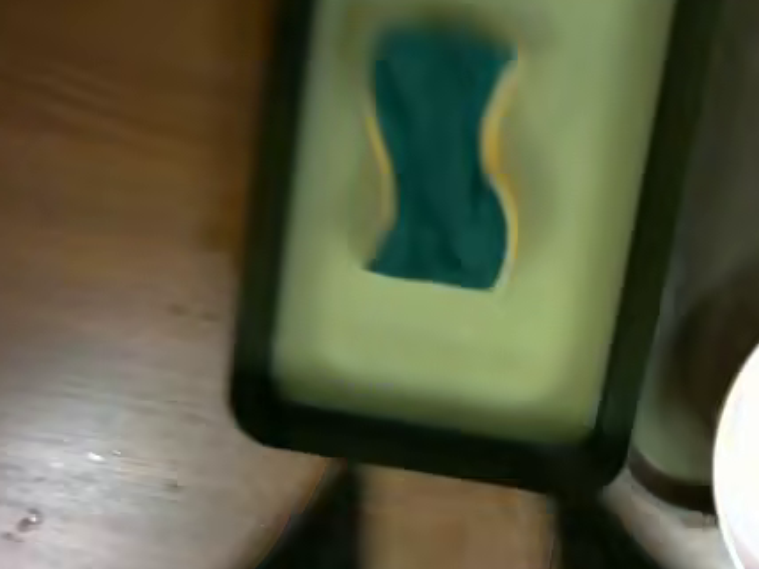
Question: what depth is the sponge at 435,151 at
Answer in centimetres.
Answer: 25.6 centimetres

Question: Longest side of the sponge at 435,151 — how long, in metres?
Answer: 0.113 metres

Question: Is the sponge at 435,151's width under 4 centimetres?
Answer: No

